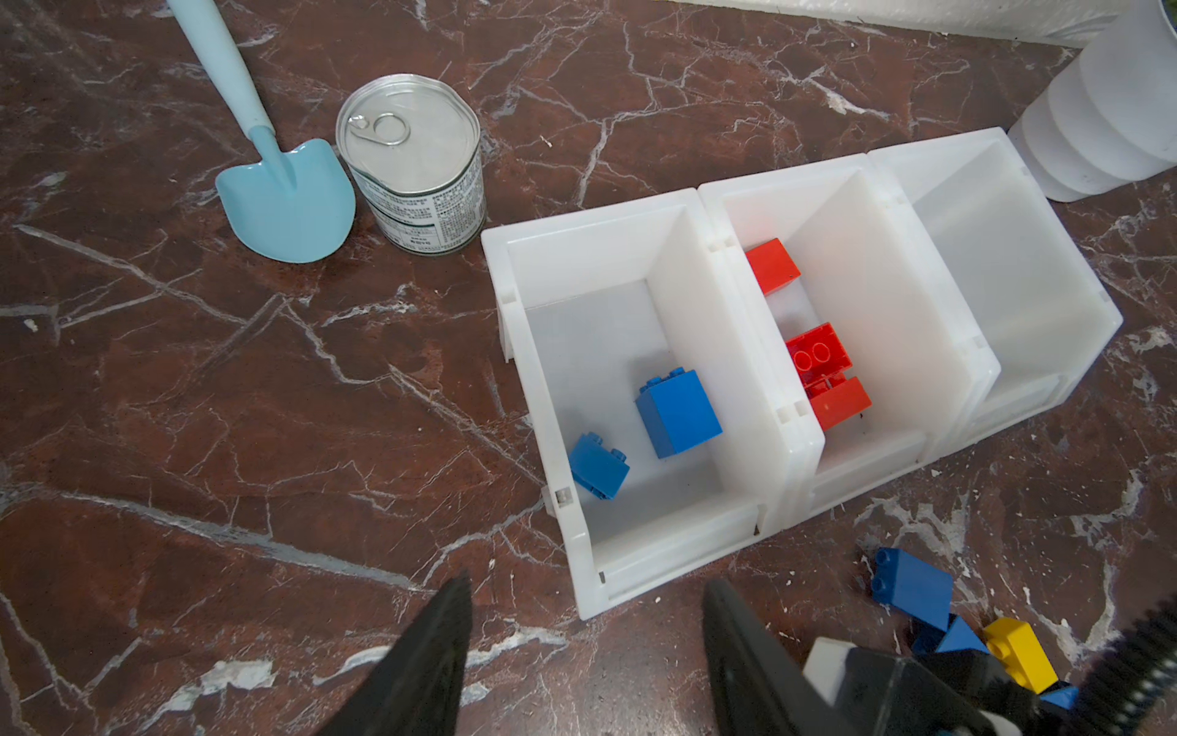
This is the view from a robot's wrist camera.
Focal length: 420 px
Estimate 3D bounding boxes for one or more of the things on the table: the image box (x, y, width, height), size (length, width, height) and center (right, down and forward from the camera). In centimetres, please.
1. metal tin can: [336, 74, 150, 182], [7.9, 7.4, 6.1], [-10.5, -11.2, 25.8] cm

